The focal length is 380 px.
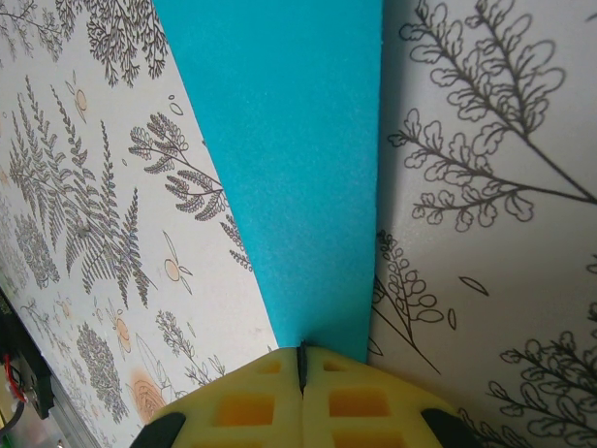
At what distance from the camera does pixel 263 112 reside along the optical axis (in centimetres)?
7.7

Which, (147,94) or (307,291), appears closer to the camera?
(307,291)

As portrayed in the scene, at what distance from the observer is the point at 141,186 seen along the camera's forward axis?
127 mm

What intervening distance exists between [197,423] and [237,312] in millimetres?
49

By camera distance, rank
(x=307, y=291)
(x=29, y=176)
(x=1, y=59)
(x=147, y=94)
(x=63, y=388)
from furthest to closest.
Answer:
1. (x=63, y=388)
2. (x=29, y=176)
3. (x=1, y=59)
4. (x=147, y=94)
5. (x=307, y=291)

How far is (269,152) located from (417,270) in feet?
0.12

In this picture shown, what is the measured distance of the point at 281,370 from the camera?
0.258 feet

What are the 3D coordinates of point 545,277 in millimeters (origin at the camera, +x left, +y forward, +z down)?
(-37, 56, 8)

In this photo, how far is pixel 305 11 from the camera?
6.4cm

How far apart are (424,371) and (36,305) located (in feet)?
0.99

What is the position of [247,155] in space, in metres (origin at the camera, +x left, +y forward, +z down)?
(0.011, 0.083, -0.015)

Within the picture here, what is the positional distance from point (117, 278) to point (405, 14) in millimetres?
150

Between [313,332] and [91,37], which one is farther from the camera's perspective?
[91,37]

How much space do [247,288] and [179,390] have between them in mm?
75

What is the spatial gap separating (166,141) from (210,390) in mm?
72

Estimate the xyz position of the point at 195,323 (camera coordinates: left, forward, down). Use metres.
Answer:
(0.035, 0.127, 0.033)

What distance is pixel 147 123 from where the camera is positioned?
11.4 centimetres

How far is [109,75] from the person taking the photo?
122 mm

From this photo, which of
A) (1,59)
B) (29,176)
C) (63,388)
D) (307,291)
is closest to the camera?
(307,291)

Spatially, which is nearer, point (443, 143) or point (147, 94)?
point (443, 143)

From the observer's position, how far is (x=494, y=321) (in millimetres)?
62

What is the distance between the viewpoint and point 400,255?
0.231 feet

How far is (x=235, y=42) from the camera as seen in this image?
0.08 m
